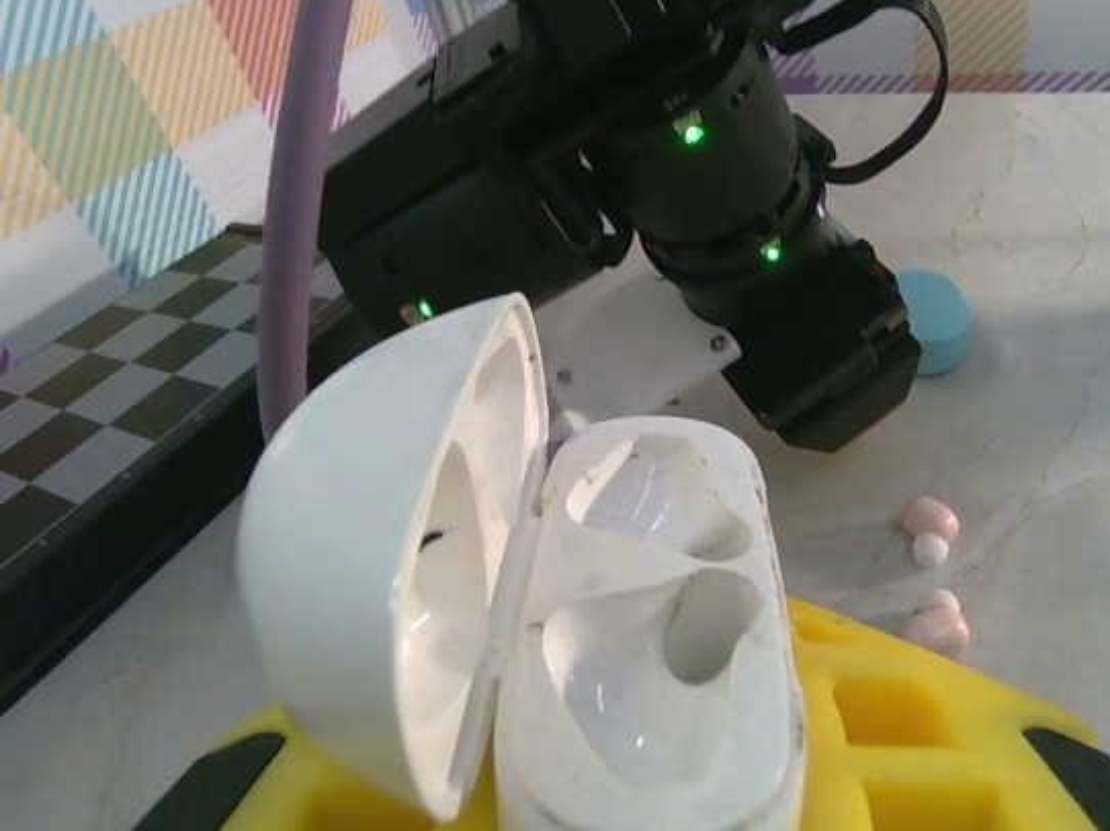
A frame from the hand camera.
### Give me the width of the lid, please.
About 0.022 meters

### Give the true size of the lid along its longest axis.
About 0.033 meters

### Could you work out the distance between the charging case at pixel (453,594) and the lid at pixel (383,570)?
About 0.014 meters

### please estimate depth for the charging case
About 0.061 meters

